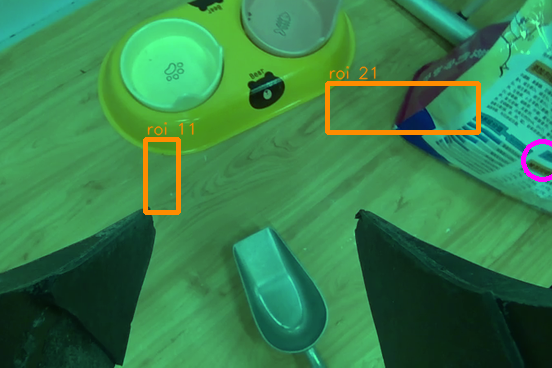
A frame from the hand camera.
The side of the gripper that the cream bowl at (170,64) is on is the left.
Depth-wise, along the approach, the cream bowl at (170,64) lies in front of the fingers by 329 millimetres.
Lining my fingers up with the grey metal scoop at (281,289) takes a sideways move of 29 millimetres to the right.
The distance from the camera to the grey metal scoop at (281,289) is 427 millimetres.
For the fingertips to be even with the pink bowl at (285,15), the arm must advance 409 millimetres.
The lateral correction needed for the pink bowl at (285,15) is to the right.
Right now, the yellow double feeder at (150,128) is 334 millimetres from the gripper tips.
